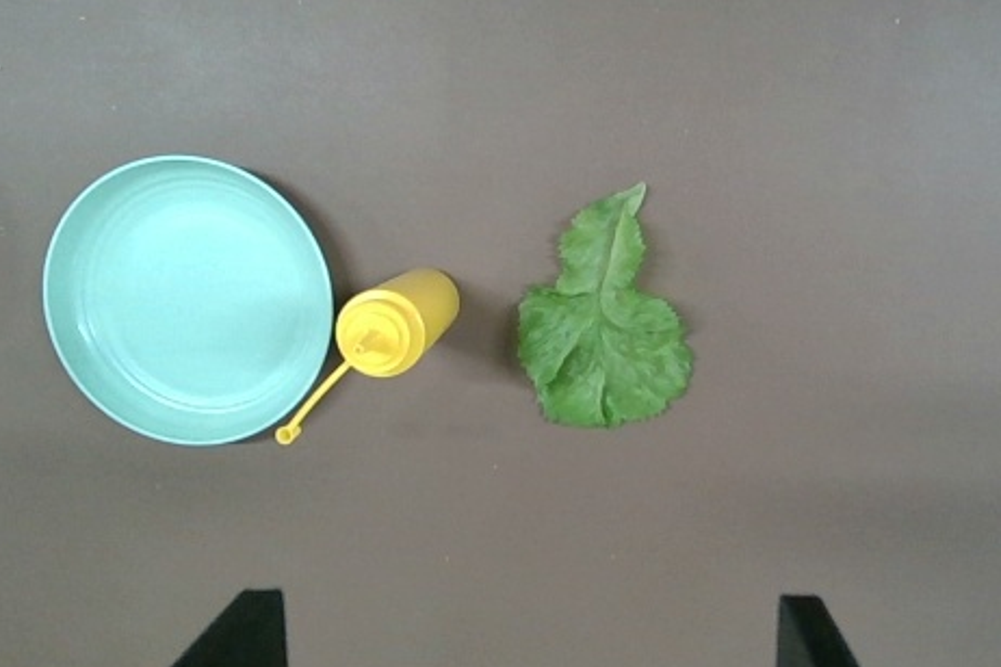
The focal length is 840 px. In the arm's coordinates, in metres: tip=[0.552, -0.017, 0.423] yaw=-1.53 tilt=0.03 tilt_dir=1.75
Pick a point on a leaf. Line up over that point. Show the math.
Leaf: pixel (605, 358)
Going straight down, the gripper lands at: (590, 324)
Offset right in the image: about 0.010 m
Offset up in the image: about -0.024 m
Image right, in the arm's axes = (cos(yaw), sin(yaw)) = (cos(-1.53), sin(-1.53)) = (0.041, -0.999)
Image up, in the arm's axes = (-sin(yaw), cos(yaw)) = (0.999, 0.041)
Move = offset right * image right + offset up * image up = 0.010 * (0.041, -0.999) + (-0.024) * (0.999, 0.041) = (-0.024, -0.011) m
New position = tip + move = (0.552, -0.017) + (-0.024, -0.011) = (0.528, -0.028) m
Length of the move = sqrt((-0.024)^2 + (-0.011)^2) = 0.026 m
Lined up before moving (within 0.02 m)? 0.026 >= 0.02, so no
